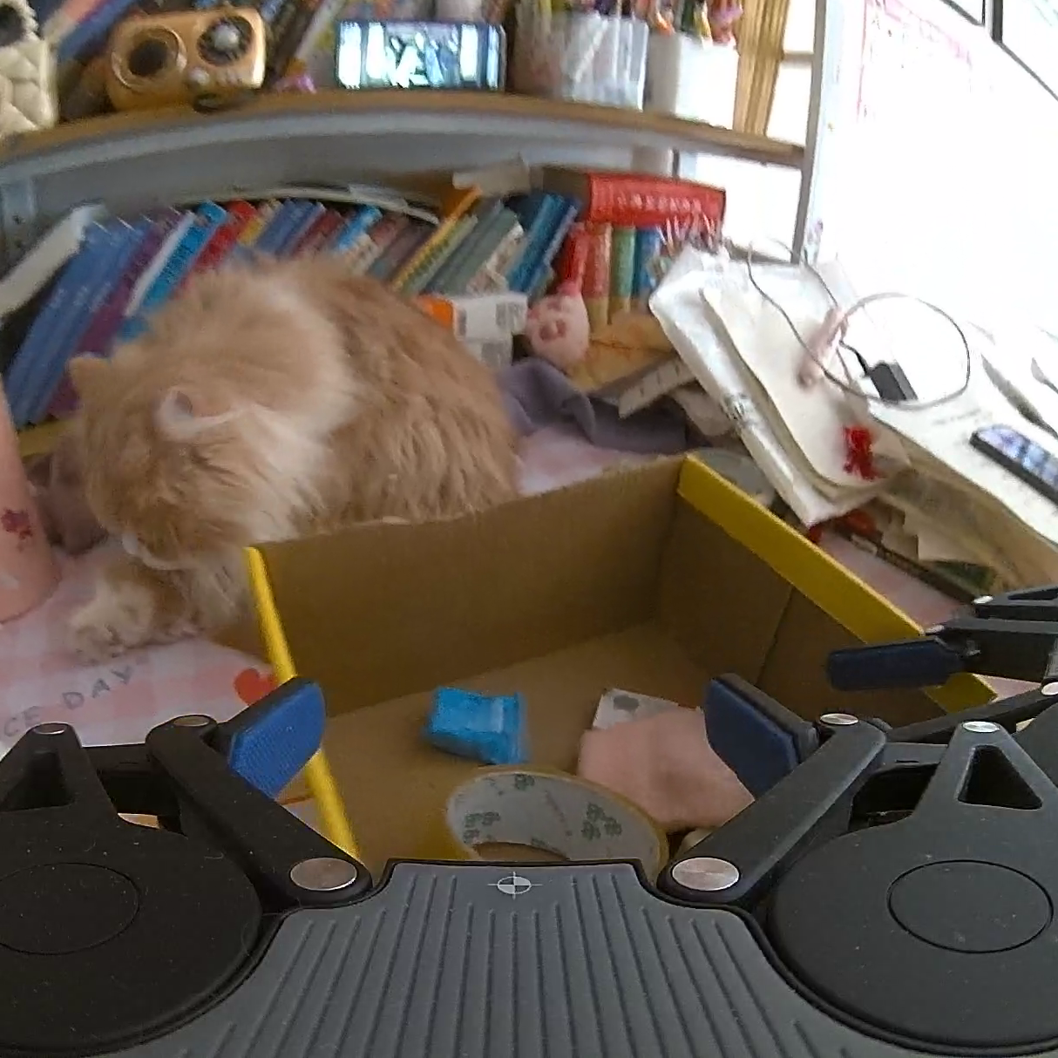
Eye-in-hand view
x, y, z in centimeters of the eraser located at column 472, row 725 relative to the camera (x right, y down, z forward)?
(-2.2, 9.6, 30.3)
Estimate where the orange cat is relative to the camera in 3D, returning x, y, z in centimeters with axes x right, y down, z forward.
(-12.9, -7.2, 34.7)
